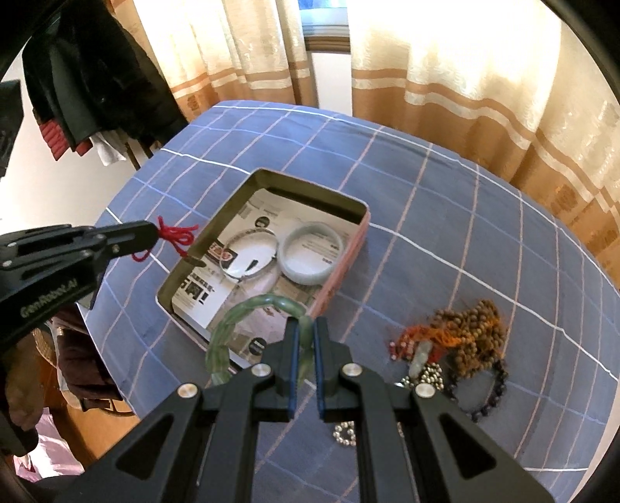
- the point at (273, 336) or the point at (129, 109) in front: point at (273, 336)
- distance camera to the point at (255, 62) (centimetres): 54
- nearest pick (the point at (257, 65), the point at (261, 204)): point at (261, 204)
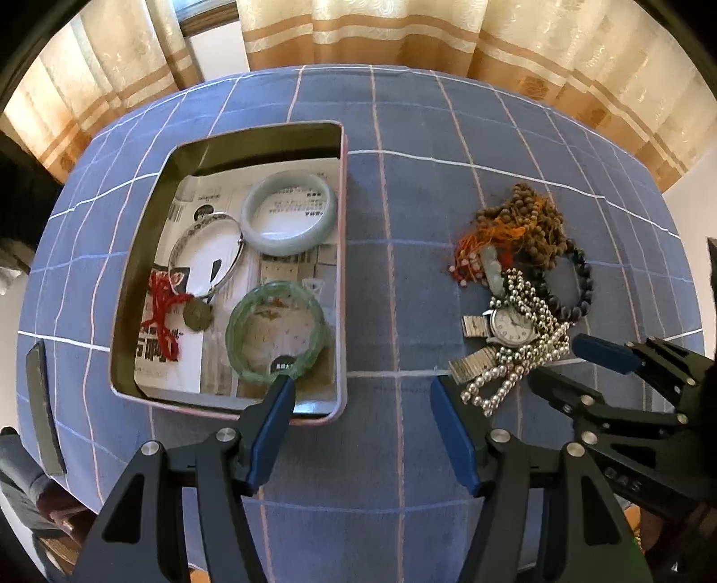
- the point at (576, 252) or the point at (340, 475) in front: point at (340, 475)
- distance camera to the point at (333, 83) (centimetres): 25
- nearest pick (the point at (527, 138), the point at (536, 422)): point at (536, 422)
